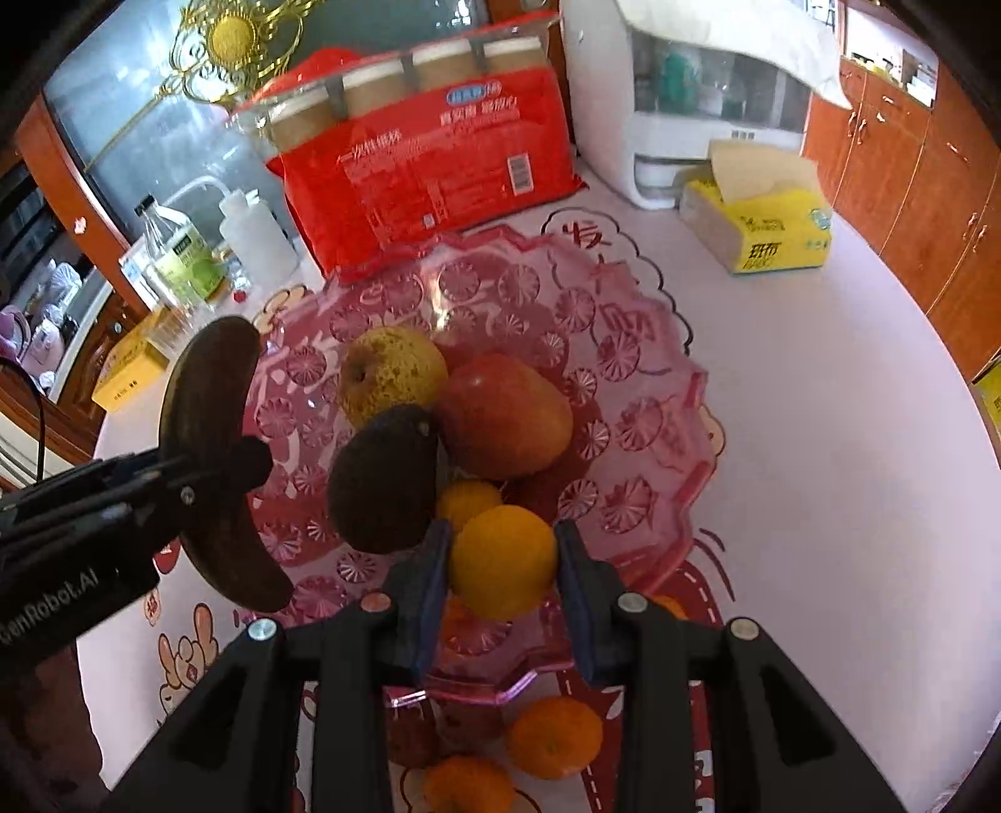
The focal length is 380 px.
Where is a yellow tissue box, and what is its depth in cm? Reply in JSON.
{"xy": [780, 229], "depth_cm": 23.0}
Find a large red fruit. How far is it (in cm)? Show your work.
Location: (505, 421)
Opposite edges: (442, 433), (564, 397)
Span in pixels = sqrt((564 - 442)^2 + (433 - 397)^2) = 127 px
True span ≈ 6.4 cm
Distance = focal length * true span / span in pixels = 380 * 6.4 / 127 = 19.1 cm
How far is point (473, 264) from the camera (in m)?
0.244
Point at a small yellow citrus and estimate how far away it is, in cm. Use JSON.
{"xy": [467, 498], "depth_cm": 18.9}
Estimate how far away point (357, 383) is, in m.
0.202
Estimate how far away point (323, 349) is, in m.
0.244
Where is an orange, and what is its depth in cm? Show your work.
Location: (502, 563)
Opposite edges: (458, 534), (548, 591)
Span in pixels = sqrt((548 - 458)^2 + (591 - 534)^2) = 107 px
True span ≈ 3.0 cm
Distance = focal length * true span / span in pixels = 380 * 3.0 / 107 = 10.7 cm
